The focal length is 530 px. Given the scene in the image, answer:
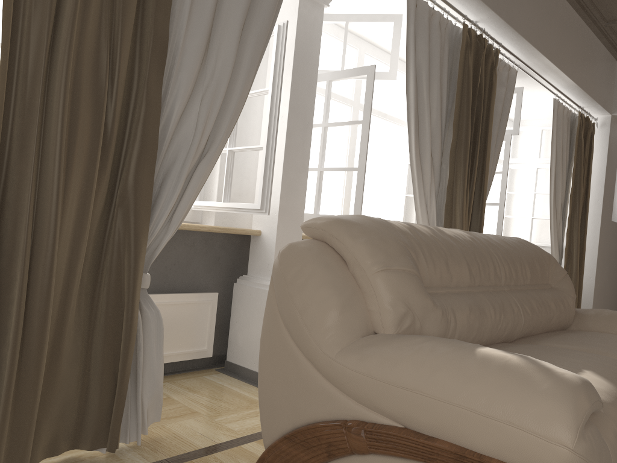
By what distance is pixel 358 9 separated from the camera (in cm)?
351

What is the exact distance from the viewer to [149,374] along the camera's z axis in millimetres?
1930

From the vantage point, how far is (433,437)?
1.31m

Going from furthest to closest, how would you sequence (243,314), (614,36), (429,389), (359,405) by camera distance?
1. (614,36)
2. (243,314)
3. (359,405)
4. (429,389)

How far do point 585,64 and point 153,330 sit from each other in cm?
453

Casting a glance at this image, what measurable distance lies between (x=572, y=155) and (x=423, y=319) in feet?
14.1

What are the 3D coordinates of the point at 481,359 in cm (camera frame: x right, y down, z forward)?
(43, 31, 131)

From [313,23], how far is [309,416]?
2.16 meters

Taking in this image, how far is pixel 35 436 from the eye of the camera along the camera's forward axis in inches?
64.0

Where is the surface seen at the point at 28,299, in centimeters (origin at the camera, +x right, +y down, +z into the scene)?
(-80, 20, 153)

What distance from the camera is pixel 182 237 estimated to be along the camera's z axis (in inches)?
112

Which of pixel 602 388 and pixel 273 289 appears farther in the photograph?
pixel 273 289

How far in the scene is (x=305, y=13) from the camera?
9.45ft

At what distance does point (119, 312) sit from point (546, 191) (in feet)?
17.3

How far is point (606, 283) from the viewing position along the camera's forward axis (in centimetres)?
580

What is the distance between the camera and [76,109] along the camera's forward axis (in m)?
1.59

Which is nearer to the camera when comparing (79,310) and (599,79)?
(79,310)

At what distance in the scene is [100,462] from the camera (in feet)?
5.76

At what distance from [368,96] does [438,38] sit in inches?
24.1

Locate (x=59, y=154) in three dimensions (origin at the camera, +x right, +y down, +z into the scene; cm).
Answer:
(-72, -22, 154)

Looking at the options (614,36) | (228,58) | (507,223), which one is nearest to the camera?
(228,58)

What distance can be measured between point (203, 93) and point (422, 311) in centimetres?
115

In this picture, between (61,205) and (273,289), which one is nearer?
(61,205)
